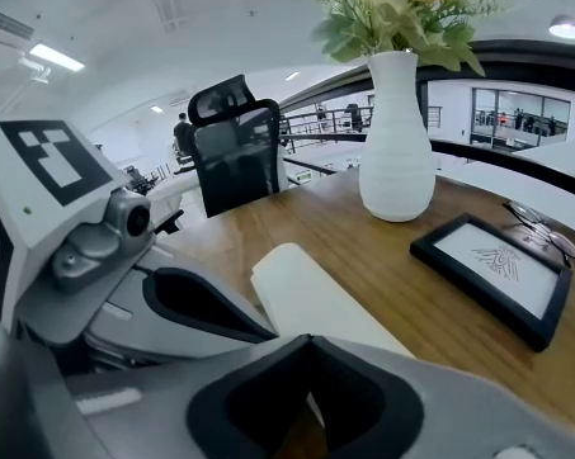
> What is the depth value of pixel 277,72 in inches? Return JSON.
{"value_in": 152.6}
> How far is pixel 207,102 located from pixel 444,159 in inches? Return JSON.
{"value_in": 38.0}
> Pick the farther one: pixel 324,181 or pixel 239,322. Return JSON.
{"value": "pixel 324,181"}
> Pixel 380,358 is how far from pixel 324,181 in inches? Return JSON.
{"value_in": 15.7}
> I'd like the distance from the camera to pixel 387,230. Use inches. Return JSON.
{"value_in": 8.6}
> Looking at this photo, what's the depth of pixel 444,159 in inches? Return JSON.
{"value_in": 14.7}
